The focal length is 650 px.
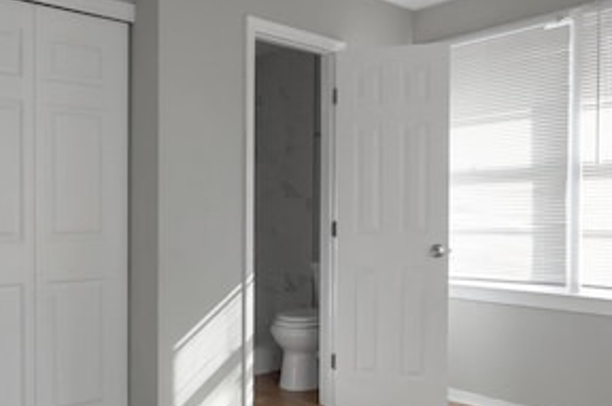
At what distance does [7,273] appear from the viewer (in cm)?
267

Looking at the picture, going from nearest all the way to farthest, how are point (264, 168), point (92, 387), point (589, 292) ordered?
point (92, 387) < point (589, 292) < point (264, 168)

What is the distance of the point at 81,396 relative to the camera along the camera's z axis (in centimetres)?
291

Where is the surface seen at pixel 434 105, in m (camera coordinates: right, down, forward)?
(0.70, -0.54, 3.84)

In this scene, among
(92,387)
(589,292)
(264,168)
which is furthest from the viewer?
(264,168)

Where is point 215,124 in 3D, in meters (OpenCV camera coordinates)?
(-0.46, -0.39, 3.22)

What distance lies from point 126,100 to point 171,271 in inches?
34.3

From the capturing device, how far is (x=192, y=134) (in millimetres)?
3115

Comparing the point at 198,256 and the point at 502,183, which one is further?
the point at 502,183

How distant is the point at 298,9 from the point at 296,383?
2364 millimetres

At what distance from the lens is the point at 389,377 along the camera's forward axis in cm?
378

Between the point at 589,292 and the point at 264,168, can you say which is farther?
the point at 264,168

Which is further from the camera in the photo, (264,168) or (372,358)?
(264,168)

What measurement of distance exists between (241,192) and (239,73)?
607mm

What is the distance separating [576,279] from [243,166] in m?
1.93

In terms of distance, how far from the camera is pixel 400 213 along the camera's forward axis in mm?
3830

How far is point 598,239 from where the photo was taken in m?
3.72

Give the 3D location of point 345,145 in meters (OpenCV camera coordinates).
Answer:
(0.21, -0.33, 3.94)

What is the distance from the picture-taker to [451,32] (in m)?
4.38

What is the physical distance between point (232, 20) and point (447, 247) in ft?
5.64

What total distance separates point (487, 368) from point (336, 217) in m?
1.29

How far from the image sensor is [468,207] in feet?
14.0

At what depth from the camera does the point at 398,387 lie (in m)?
3.76
